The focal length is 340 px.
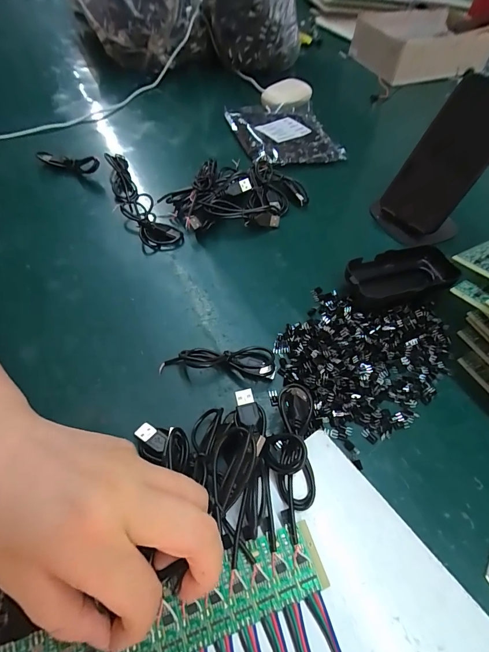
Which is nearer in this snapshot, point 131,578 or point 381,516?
point 131,578

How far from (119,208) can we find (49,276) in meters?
0.110

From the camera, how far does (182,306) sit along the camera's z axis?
324 millimetres

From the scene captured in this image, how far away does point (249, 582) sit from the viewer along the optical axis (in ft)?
0.582

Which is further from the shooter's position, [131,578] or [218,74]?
[218,74]

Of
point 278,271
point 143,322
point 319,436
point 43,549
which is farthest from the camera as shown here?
point 278,271

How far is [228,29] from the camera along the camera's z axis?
588 mm

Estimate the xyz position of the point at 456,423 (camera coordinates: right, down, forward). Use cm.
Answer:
(17.0, 7.8, 27.2)

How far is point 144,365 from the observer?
0.287 m

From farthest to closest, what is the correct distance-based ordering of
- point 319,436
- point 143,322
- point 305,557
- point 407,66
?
point 407,66 → point 143,322 → point 319,436 → point 305,557

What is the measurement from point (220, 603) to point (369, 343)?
8.65 inches

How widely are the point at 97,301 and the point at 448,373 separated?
0.323 metres

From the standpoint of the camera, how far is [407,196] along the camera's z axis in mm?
389

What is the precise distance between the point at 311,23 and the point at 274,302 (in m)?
0.940

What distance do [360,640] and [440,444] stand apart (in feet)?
0.484

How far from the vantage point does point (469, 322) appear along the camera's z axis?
1.053 ft

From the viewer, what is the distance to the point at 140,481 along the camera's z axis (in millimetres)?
154

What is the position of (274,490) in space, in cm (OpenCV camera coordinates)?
(1.8, 9.8, 20.2)

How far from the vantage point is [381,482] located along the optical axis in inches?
9.64

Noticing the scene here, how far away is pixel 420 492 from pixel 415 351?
0.117 m

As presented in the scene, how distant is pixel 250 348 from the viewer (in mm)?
295

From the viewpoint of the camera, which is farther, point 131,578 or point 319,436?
point 319,436

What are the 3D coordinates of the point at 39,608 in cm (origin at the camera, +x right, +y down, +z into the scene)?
(-8.6, 11.8, 14.2)
